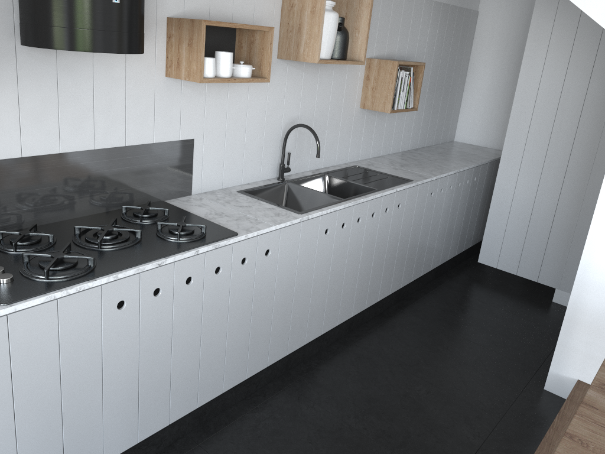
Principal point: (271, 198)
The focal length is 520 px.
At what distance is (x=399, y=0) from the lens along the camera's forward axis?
3.71 meters

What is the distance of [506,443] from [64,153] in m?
2.37

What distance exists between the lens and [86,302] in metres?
1.73

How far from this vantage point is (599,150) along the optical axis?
139 inches

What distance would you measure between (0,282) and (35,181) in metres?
0.55

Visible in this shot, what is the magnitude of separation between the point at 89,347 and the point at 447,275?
3.16 meters

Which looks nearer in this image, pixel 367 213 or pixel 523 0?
pixel 367 213

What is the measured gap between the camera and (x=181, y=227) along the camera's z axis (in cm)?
214

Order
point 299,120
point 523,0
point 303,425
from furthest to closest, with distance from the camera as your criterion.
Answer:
point 523,0
point 299,120
point 303,425

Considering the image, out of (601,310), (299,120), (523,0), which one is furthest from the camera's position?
(523,0)

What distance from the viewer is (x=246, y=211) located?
255cm

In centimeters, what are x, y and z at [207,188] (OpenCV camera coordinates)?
(-35, -5, 279)

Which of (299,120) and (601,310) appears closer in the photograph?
(601,310)

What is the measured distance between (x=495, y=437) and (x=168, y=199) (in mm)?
1944

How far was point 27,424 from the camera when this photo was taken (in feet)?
5.53

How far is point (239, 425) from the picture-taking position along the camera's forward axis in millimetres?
2395

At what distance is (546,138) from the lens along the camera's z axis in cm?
375

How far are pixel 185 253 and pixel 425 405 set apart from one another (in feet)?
5.01

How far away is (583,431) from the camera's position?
123 cm

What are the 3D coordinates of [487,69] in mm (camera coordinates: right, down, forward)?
(1961, -1185, 4776)

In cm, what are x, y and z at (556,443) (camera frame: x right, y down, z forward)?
(123, 106, 226)

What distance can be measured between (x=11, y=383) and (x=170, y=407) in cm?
75

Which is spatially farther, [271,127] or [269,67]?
[271,127]
